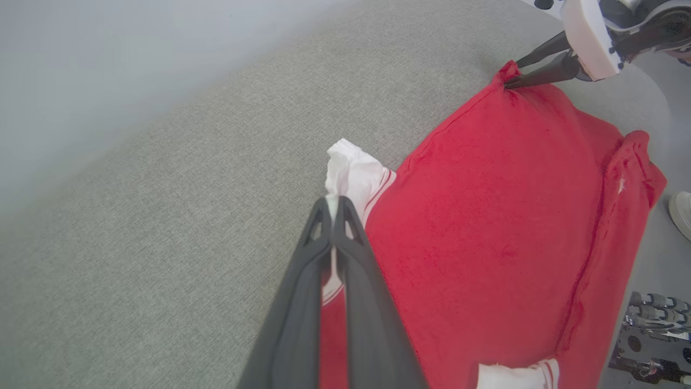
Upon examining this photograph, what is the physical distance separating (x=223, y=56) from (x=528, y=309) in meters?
0.586

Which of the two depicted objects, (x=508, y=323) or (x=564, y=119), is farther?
(x=564, y=119)

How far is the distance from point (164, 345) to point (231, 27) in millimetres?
495

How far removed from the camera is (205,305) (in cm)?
20.5

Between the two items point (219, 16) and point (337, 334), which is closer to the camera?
point (337, 334)

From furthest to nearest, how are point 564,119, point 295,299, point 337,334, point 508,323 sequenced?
point 564,119 → point 508,323 → point 337,334 → point 295,299

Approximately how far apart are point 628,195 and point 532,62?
0.192m

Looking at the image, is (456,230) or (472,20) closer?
(456,230)

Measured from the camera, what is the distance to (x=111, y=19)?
0.341 m

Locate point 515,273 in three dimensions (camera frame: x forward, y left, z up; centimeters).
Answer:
(23.2, -15.2, -8.1)

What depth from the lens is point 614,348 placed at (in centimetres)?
21.4

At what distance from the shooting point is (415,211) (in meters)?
0.247

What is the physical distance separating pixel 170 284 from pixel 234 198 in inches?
3.44

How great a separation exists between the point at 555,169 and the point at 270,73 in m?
0.359

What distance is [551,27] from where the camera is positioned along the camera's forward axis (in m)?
0.429

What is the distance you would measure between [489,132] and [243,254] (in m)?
0.285

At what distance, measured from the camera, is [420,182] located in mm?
261

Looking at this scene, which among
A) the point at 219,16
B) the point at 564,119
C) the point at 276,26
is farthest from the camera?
the point at 276,26

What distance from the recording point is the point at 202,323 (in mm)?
199

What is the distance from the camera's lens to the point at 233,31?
18.85 inches

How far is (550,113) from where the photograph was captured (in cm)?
32.4

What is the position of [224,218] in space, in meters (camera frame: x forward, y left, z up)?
(0.239, 0.110, -0.032)

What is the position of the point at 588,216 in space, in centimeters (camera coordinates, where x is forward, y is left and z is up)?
(26.3, -25.0, -3.6)
